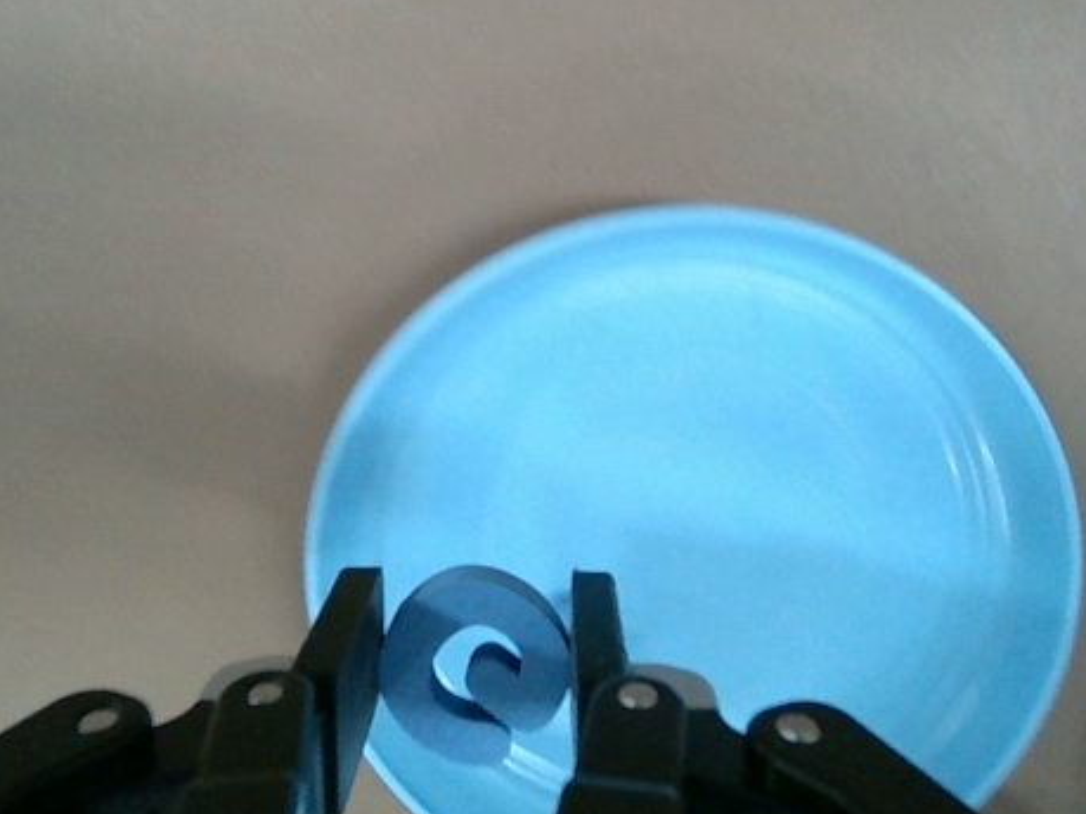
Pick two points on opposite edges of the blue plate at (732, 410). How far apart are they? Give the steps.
Actual span ≈ 18.4 cm
Edge pixels: (373, 361), (1080, 568)
Span in the image = √((1080 - 373)² + (568 - 361)²) = 737 px
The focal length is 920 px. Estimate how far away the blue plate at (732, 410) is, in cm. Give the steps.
Depth = focal length × actual span / span in the image = 920 × 18.4 / 737 = 23.0 cm
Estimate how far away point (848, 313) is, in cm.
23.4
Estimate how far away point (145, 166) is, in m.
0.247
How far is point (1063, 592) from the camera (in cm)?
23.1
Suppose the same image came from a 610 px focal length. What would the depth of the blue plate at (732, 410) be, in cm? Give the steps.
Depth = focal length × actual span / span in the image = 610 × 18.4 / 737 = 15.2 cm
